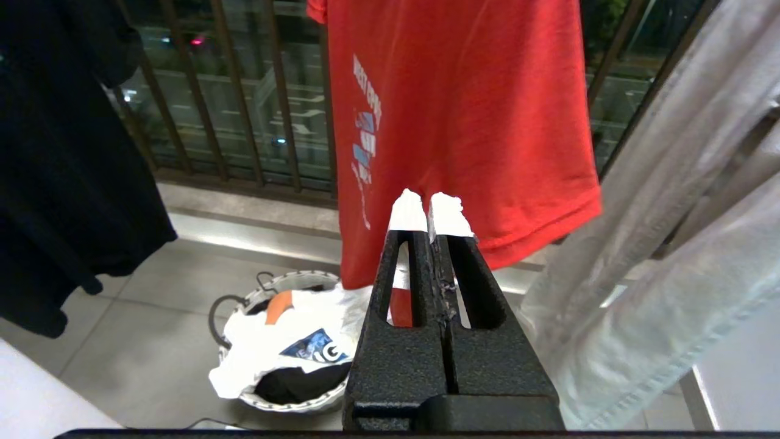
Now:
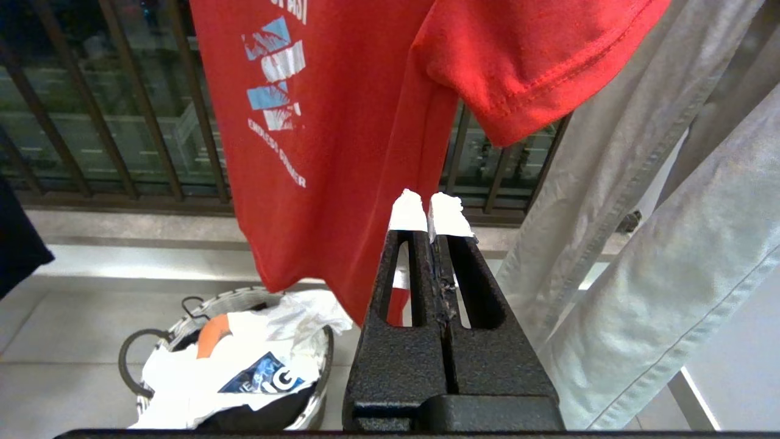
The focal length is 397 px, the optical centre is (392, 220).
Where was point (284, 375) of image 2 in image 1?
[331, 349]
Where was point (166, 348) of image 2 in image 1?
[242, 311]
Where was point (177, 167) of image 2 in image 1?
[260, 154]
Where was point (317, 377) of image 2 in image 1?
[354, 356]
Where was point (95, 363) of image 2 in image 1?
[190, 312]
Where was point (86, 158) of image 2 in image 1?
[189, 139]
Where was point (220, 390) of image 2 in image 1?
[281, 352]
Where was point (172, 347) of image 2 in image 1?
[246, 311]
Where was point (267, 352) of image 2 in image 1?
[320, 328]
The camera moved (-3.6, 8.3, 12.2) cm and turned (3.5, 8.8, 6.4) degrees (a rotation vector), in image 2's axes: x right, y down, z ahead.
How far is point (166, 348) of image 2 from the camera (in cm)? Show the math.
In image 1: (242, 311)
Lens distortion: small
Without the rotation = (242, 311) rotated by (-3.5, -8.8, -6.4) degrees = (178, 366)
Disparity in y = 366 − 348 = 18 px
Pixels from centre = 366 − 220 = 146 px
Depth = (focal length × move down − pixels from centre × move ahead) ÷ disparity = (397 × 8.3 − 146 × 12.2) ÷ 18 = (3295.1 − 1781.2) ÷ 18 = 1513.9 ÷ 18 = 84.1 cm
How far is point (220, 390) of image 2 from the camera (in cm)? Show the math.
In image 1: (281, 352)
Lens distortion: small
Without the rotation = (281, 352) rotated by (-3.5, -8.8, -6.4) degrees = (227, 404)
Disparity in y = 404 − 390 = 14 px
Pixels from centre = 404 − 220 = 184 px
Depth = (focal length × move down − pixels from centre × move ahead) ÷ disparity = (397 × 8.3 − 184 × 12.2) ÷ 14 = (3295.1 − 2244.8) ÷ 14 = 1050.3 ÷ 14 = 75.0 cm
